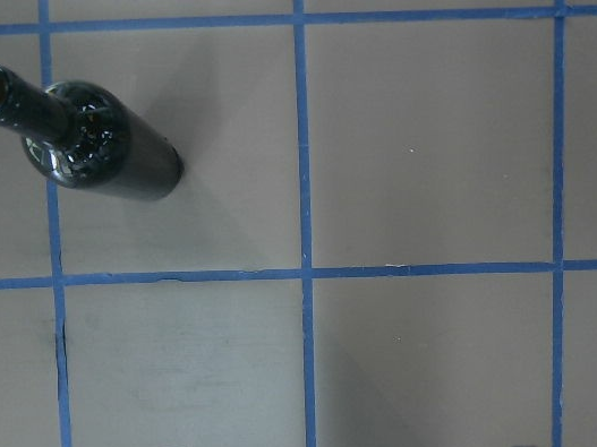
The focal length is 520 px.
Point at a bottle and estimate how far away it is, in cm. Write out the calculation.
Pixel: (82, 138)
Edges: (38, 168), (104, 89)
Apparent span = √((104 − 38)² + (168 − 89)²) = 103 px
Real span ≈ 6.6 cm
Distance from the camera = focal length × real span ÷ apparent span = 520 × 6.6 ÷ 103 = 33.3 cm
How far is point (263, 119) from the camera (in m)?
0.49
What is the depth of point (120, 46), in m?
0.49
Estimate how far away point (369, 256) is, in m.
0.50
